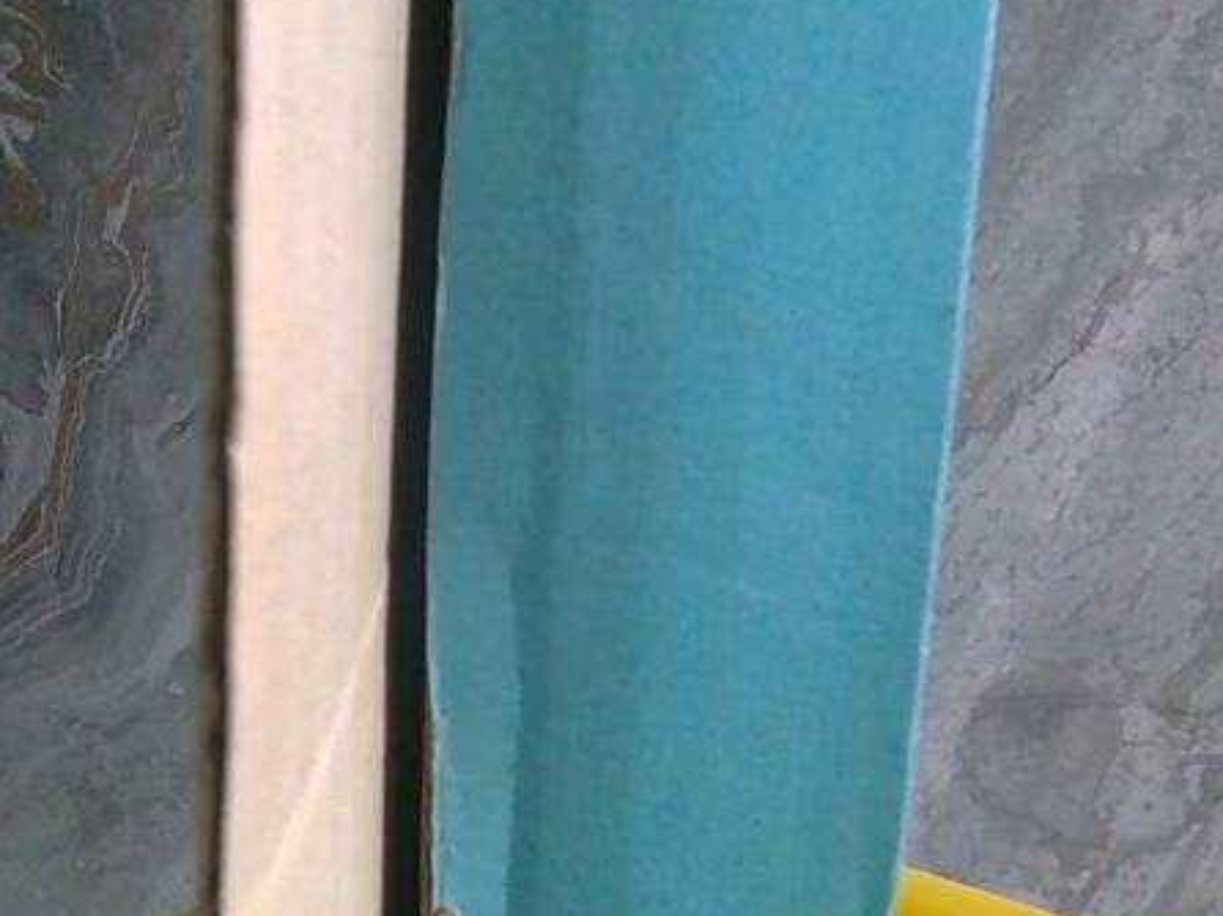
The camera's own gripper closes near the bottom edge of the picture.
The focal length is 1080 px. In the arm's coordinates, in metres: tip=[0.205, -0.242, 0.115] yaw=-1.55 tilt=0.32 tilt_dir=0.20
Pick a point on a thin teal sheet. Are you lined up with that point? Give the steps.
Thin teal sheet: at (722, 47)
Spot straight below the gripper: (596, 914)
Gap right in the image ≈ 0.008 m
Gap up in the image ≈ 0.063 m
Image right, in the arm's axes = (cos(yaw), sin(yaw)) = (cos(-1.55), sin(-1.55)) = (0.021, -1.000)
Image up, in the arm's axes = (-sin(yaw), cos(yaw)) = (1.000, 0.021)
Move = gap right × image right + gap up × image up = 0.008 × (0.021, -1.000) + 0.063 × (1.000, 0.021) = (0.063, -0.007) m
Goal = tip + move = (0.205, -0.242) + (0.063, -0.007) = (0.268, -0.249) m
Length of the move = √(0.063² + (-0.007)²) = 0.063 m
Lined up (within 0.02 m)? 0.063 ≥ 0.02, so no
